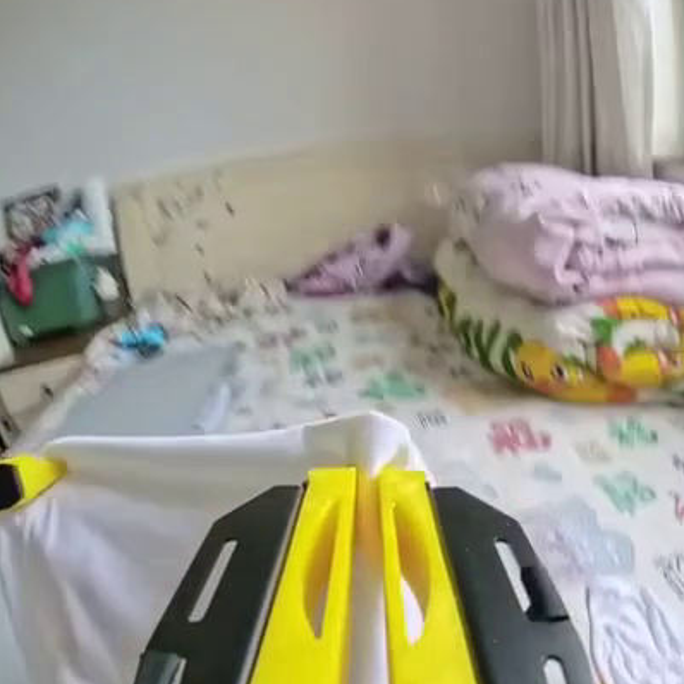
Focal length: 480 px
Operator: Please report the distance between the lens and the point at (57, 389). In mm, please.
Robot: The depth is 2024 millimeters.
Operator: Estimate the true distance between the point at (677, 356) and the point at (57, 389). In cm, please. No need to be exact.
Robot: Somewhere around 234 centimeters.
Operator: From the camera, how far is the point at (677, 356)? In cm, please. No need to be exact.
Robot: Depth: 98 centimeters.
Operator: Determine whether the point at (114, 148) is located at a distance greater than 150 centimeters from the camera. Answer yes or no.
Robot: Yes
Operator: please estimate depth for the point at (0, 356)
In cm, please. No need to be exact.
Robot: Looks like 214 centimeters.
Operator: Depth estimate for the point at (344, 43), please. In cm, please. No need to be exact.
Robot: Close to 222 centimeters.
